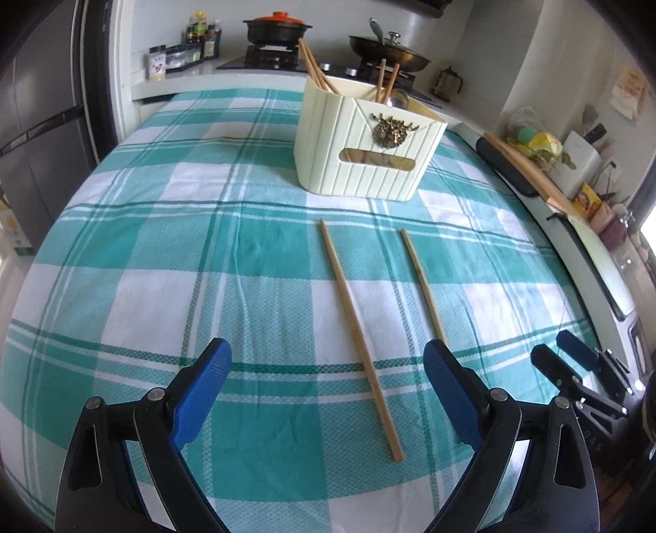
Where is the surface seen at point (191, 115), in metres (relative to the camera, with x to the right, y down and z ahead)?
(-0.283, -0.329, 0.403)

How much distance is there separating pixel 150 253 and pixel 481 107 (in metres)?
1.213

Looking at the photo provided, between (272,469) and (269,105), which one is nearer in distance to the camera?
(272,469)

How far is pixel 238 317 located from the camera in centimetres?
18.4

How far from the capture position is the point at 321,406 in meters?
0.156

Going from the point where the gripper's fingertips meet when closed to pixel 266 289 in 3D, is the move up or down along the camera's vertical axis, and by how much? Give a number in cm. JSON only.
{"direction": "up", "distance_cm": 2.0}

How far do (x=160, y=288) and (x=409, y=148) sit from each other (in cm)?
29.3

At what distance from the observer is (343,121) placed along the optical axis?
0.220 m

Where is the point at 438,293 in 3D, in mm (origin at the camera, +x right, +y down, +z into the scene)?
(115, 22, 241)

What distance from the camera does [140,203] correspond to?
0.232 m

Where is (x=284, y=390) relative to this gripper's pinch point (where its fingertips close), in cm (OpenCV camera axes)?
(-2.8, 4.7, 2.8)

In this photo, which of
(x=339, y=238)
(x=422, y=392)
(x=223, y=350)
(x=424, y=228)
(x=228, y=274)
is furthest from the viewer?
(x=424, y=228)

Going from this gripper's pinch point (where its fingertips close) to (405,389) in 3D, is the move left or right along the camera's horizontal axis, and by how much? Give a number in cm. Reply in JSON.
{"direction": "right", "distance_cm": 6.1}

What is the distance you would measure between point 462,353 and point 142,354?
0.271 meters

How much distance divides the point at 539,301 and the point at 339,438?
0.340 m

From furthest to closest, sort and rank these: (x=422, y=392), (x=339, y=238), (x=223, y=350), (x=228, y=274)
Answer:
(x=339, y=238)
(x=228, y=274)
(x=422, y=392)
(x=223, y=350)

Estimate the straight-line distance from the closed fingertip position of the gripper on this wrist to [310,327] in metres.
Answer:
0.063

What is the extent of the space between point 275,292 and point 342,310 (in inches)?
2.22

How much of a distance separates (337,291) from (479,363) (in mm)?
155

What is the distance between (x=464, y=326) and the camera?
22.1 centimetres

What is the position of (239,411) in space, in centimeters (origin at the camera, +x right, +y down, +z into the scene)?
(-5.7, 9.3, 14.2)

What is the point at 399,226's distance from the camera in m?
0.291

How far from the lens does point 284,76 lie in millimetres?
515

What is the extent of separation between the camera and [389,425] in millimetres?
150

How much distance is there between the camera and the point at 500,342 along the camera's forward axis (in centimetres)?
21.9

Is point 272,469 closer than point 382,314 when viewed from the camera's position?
Yes

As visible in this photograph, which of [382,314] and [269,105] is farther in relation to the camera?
[269,105]
